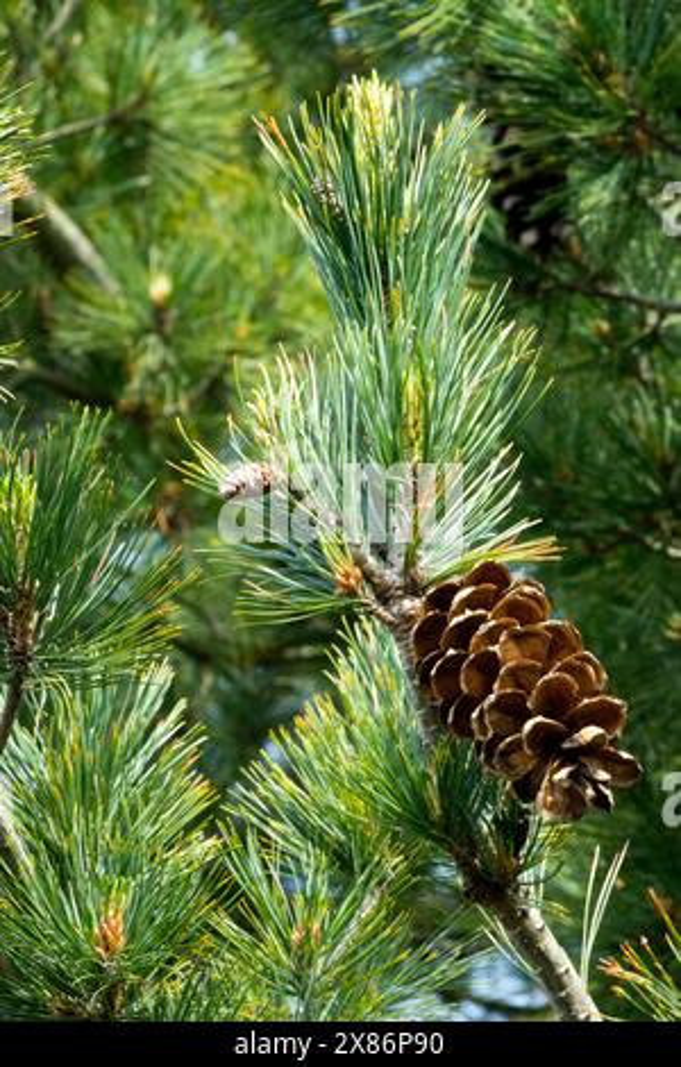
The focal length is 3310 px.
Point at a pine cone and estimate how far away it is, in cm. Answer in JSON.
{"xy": [523, 691], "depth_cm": 112.5}
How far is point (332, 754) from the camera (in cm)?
120.9
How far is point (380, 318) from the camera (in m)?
1.164
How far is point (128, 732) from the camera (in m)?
1.230
